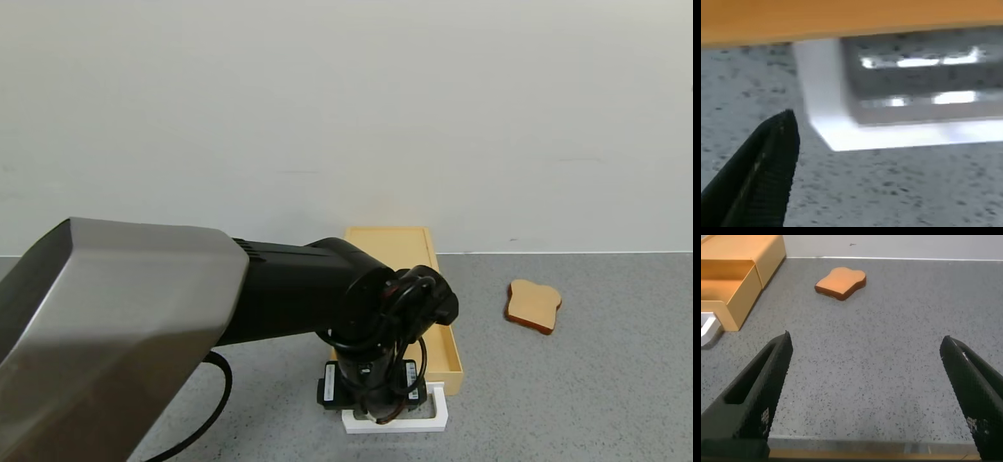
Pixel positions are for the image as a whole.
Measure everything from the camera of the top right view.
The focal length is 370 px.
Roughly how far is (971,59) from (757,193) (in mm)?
114

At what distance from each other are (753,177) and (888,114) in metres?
0.09

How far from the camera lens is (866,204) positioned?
8.03 inches

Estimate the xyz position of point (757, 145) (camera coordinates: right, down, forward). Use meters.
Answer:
(-0.024, 0.008, 0.100)

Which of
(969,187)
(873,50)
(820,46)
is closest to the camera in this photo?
(820,46)

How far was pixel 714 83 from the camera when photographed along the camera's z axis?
17.8cm

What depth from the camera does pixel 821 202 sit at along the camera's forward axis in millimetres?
206

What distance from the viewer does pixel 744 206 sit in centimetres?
8.3

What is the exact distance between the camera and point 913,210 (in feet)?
0.67

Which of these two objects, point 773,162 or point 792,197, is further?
point 792,197

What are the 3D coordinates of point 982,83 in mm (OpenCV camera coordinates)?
(61, -14, 166)

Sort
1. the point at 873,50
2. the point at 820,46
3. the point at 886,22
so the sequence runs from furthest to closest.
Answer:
1. the point at 873,50
2. the point at 820,46
3. the point at 886,22

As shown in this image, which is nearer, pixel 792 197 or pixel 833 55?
pixel 833 55

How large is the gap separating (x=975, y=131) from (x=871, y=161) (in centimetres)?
6.5

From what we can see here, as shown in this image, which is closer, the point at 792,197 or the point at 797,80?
the point at 797,80

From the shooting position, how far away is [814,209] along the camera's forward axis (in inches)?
8.20

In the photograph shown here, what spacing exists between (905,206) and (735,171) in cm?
13.1

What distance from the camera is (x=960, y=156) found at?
0.19 m

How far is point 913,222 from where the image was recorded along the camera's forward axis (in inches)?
8.20

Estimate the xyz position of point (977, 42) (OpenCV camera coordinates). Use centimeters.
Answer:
(5.5, -3.1, 15.8)

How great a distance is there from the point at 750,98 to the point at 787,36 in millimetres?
90

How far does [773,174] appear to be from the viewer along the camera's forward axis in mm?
99
